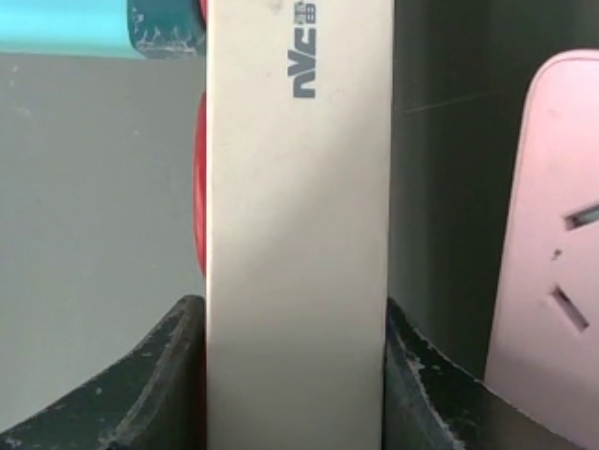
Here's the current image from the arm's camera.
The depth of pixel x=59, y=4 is 12.6 cm.
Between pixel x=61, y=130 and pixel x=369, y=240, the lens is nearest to pixel x=369, y=240.
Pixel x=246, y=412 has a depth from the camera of 11.4 cm.
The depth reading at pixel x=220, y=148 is 11.1 cm.
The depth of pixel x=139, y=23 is 12.4 cm.
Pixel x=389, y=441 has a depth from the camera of 11.2 cm.
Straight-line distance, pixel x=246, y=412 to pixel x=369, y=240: 3.3 cm.
